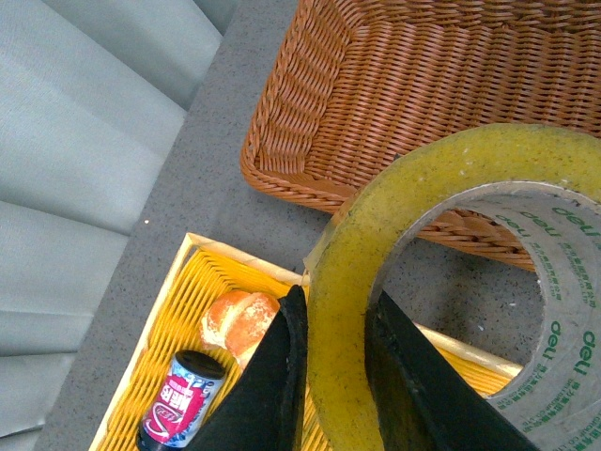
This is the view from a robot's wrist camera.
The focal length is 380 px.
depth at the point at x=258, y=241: 371 millimeters
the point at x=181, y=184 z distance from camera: 434 millimeters
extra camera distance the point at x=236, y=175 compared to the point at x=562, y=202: 312 millimeters
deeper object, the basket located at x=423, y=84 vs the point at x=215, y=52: The point at x=215, y=52
